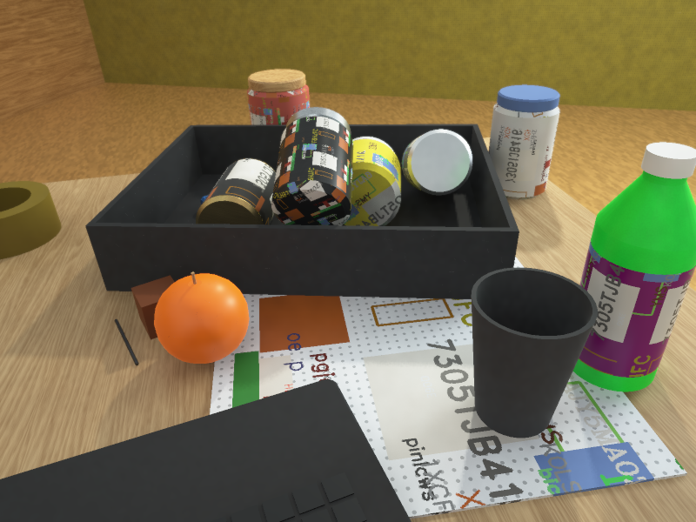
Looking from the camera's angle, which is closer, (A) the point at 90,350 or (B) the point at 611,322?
(B) the point at 611,322

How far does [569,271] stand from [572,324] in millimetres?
210

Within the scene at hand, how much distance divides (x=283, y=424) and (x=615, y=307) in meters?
0.247

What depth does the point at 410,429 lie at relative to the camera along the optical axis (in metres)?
0.384

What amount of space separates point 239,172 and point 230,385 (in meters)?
0.264

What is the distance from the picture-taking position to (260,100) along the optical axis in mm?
748

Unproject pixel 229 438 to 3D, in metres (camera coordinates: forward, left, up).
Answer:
(0.367, 0.081, -0.121)

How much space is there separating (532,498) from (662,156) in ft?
0.753

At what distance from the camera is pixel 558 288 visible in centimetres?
36.8

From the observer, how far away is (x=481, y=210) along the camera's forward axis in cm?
63.5

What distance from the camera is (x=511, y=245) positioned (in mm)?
478

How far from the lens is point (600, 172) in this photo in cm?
256.1

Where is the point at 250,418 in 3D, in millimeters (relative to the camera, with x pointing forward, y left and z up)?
(381, 70, -112)

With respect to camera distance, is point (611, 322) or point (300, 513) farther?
point (611, 322)

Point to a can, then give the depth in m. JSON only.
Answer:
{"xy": [240, 196], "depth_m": 0.553}

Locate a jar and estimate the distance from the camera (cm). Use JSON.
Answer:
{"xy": [374, 184], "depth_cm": 58.7}

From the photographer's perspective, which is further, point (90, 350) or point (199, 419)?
point (90, 350)

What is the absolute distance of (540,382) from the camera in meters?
0.336

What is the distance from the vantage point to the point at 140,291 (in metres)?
0.483
